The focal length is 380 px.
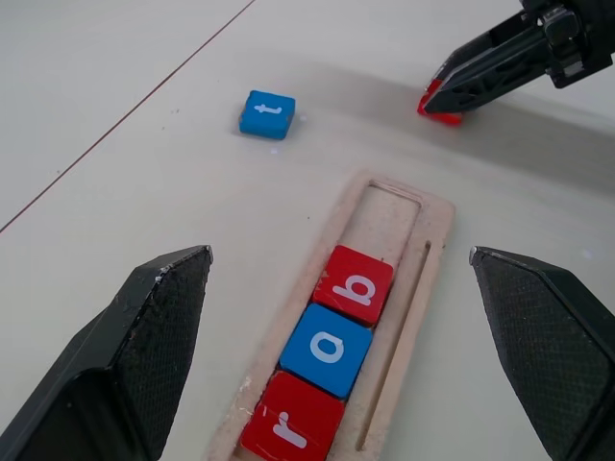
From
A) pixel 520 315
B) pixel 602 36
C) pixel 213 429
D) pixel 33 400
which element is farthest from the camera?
pixel 602 36

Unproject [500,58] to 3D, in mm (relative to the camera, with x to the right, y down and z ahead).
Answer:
(111, -100, 215)

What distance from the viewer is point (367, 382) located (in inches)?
6.19

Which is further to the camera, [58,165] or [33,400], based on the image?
[58,165]

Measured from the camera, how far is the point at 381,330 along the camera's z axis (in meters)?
0.17

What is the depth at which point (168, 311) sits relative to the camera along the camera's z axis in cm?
7.4

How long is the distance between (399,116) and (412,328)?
151mm

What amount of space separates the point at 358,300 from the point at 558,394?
107 mm

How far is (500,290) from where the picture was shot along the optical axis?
89 mm

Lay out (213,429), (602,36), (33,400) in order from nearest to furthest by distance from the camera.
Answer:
(33,400) < (213,429) < (602,36)

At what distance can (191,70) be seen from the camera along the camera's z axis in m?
0.27

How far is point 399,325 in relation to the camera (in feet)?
0.57

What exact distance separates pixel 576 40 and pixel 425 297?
0.16m

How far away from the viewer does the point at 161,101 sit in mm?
251

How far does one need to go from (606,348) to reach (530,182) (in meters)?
0.20

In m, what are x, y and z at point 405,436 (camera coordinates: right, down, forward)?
(0.040, 0.082, 0.151)

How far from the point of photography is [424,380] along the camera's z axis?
0.537ft

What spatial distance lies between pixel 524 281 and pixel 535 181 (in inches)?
7.22

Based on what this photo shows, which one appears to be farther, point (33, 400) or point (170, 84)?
point (170, 84)

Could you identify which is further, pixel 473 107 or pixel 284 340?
pixel 473 107

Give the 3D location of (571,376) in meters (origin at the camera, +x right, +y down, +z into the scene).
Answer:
(0.046, 0.025, 0.065)

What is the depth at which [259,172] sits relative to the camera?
224 millimetres

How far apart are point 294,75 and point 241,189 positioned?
0.11 meters
